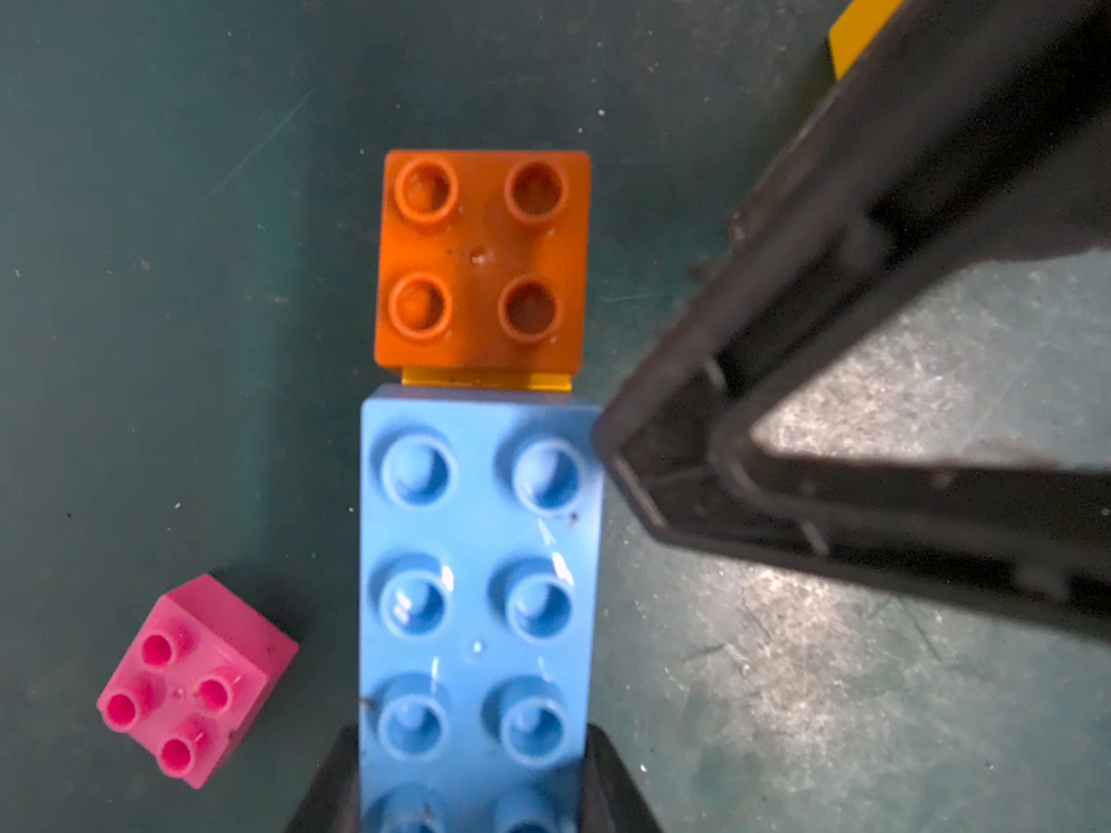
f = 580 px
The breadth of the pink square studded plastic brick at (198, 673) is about 31 mm.
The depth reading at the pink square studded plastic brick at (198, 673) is 132 mm.
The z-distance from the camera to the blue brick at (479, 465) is 79 mm.
